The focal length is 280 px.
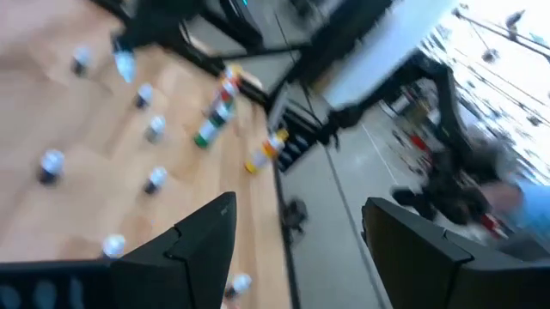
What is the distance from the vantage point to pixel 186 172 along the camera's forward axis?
1.486 feet

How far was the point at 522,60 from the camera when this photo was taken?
11.016 ft

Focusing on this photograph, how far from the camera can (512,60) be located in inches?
134.56

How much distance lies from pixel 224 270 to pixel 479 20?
474.0cm

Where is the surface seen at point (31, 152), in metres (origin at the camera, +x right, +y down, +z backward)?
(-0.291, -0.006, -0.325)

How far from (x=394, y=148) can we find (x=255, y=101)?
327.2cm

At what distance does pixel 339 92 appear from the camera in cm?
375.0

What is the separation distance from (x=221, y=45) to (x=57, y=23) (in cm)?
47.4

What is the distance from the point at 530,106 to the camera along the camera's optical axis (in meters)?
3.295

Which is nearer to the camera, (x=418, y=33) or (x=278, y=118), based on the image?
(x=278, y=118)

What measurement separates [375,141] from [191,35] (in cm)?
332.8

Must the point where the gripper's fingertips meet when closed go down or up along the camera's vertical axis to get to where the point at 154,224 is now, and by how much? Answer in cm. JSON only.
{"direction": "down", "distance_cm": 6.8}

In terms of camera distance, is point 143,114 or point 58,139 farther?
point 143,114

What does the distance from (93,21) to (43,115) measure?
1.014 feet

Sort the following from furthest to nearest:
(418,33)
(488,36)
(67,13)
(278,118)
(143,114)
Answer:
(488,36) → (418,33) → (278,118) → (67,13) → (143,114)

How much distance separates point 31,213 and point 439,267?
14.51 inches

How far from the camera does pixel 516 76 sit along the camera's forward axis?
133.84 inches

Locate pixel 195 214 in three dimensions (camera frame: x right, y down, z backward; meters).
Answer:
(-0.024, 0.017, -0.083)

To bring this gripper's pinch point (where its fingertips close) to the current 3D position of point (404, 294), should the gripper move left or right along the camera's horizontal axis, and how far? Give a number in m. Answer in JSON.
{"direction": "right", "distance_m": 0.026}

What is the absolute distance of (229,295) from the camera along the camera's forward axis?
1.157 ft

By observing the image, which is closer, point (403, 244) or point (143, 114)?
point (403, 244)

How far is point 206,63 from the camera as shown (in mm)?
730

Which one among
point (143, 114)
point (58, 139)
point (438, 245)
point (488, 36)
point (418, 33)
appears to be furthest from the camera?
point (488, 36)

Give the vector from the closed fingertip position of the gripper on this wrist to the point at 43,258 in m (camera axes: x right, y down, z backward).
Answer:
(-0.237, 0.079, -0.157)

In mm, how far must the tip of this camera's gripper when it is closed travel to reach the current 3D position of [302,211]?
414

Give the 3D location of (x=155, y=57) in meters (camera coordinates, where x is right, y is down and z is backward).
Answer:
(-0.273, -0.223, -0.619)

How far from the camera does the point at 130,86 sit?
0.508 meters
